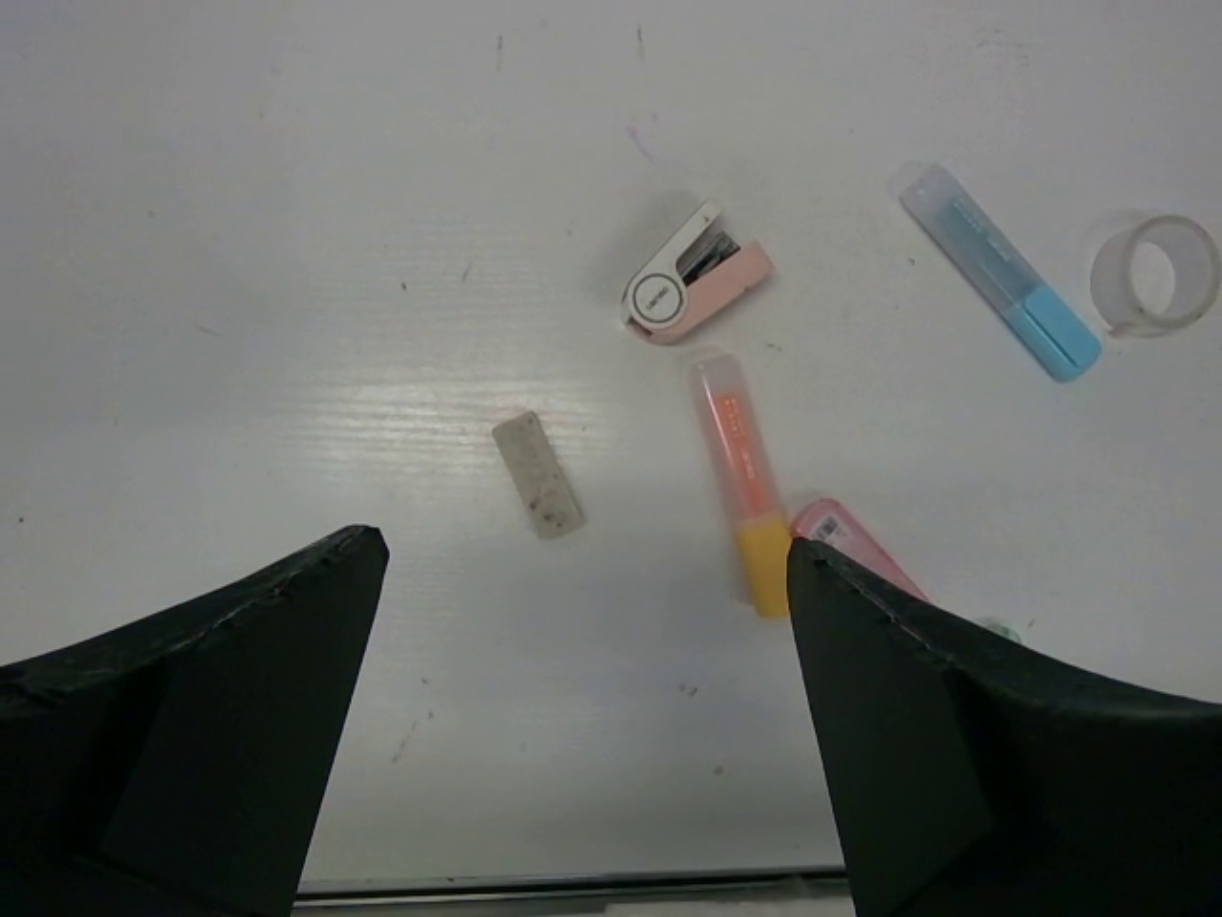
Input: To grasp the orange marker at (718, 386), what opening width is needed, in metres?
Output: Something like 0.022 m.
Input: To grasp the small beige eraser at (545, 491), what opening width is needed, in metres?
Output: Something like 0.021 m.
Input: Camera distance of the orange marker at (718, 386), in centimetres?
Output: I'd say 33.0 cm.
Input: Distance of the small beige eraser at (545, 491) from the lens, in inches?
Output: Roughly 12.9 in from the viewpoint.
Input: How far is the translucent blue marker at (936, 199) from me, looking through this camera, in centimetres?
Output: Roughly 33.9 cm.
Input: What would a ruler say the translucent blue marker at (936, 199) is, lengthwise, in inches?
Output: Roughly 4.5 in.
